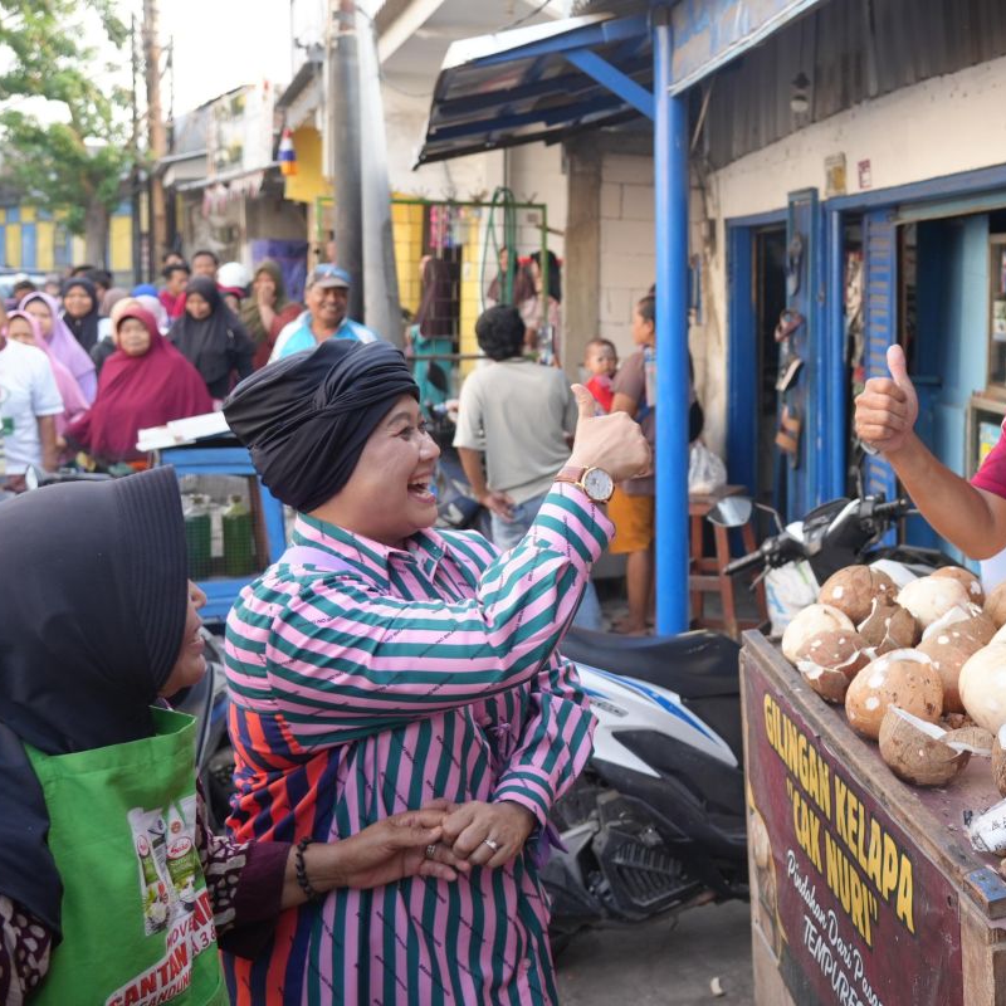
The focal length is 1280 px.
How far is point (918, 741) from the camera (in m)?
1.996
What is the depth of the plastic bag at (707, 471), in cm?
793.8
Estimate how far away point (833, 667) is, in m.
2.465
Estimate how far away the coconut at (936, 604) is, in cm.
272.5
